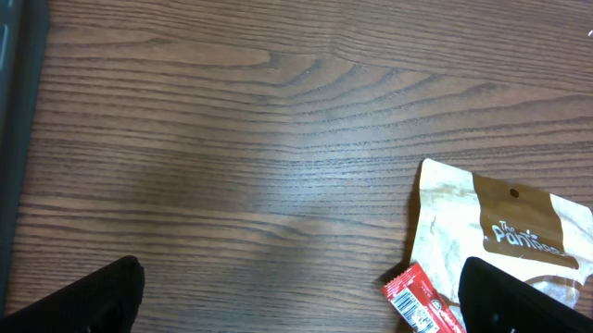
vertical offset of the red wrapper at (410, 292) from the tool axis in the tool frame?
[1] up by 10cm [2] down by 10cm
2

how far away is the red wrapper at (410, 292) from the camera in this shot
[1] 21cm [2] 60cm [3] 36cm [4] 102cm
1

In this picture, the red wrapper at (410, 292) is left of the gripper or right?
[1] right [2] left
1

